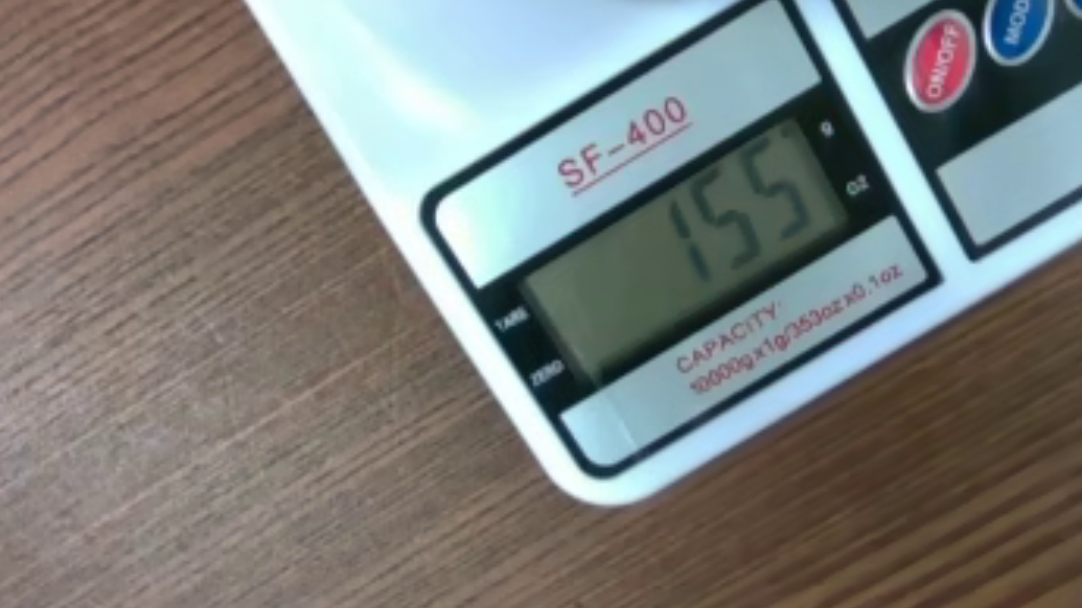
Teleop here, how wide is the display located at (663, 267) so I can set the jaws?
2.0 cm

